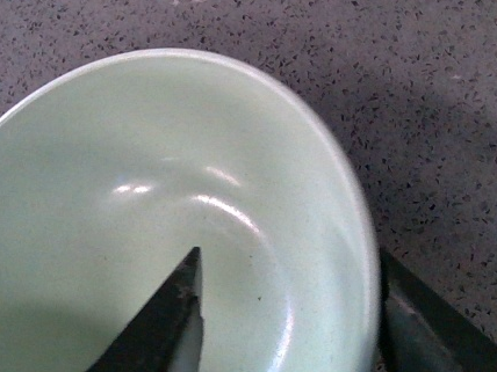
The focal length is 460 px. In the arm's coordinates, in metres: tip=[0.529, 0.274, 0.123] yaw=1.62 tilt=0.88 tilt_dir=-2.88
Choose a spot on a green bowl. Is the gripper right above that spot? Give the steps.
Green bowl: pixel (150, 155)
Spot straight below the gripper: (300, 275)
Offset right in the image ≈ -0.048 m
Offset up in the image ≈ 0.039 m
Image right, in the arm's axes = (cos(yaw), sin(yaw)) = (cos(1.62), sin(1.62)) = (-0.049, 0.999)
Image up, in the arm's axes = (-sin(yaw), cos(yaw)) = (-0.999, -0.049)
Move = offset right * image right + offset up * image up = -0.048 * (-0.049, 0.999) + 0.039 * (-0.999, -0.049) = (-0.037, -0.050) m
New position = tip + move = (0.529, 0.274) + (-0.037, -0.050) = (0.492, 0.224) m
Length of the move = sqrt((-0.037)^2 + (-0.050)^2) = 0.062 m
Lined up (within 0.02 m)? 0.062 >= 0.02, so no
